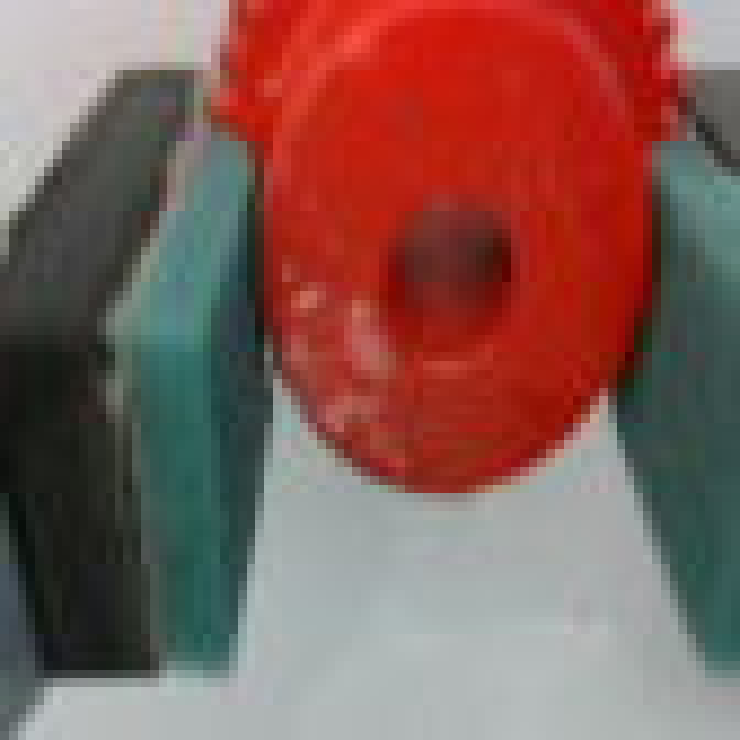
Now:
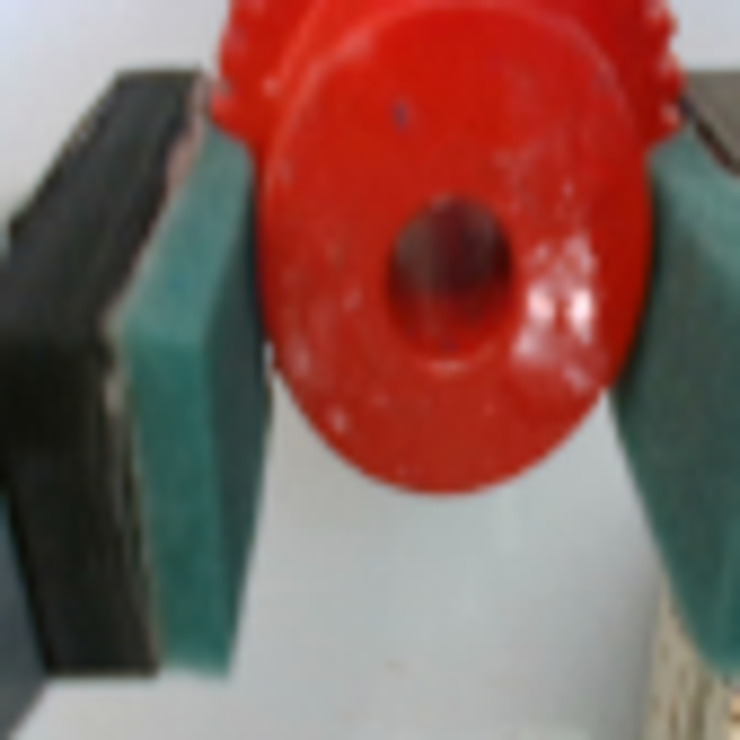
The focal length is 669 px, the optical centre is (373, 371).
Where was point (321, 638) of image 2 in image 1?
[259, 697]
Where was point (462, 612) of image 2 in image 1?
[409, 679]
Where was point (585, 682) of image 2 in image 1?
out of view
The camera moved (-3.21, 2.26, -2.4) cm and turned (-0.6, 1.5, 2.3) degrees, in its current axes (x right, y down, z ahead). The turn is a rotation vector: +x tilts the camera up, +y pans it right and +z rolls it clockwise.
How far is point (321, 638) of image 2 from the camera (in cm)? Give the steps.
Same point in image 1: (259, 697)
Lens distortion: too large to triangulate
Estimated depth ≈ 34.2 cm
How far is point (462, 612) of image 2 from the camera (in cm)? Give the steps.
Same point in image 1: (409, 679)
Lens distortion: too large to triangulate
Estimated depth ≈ 34.6 cm
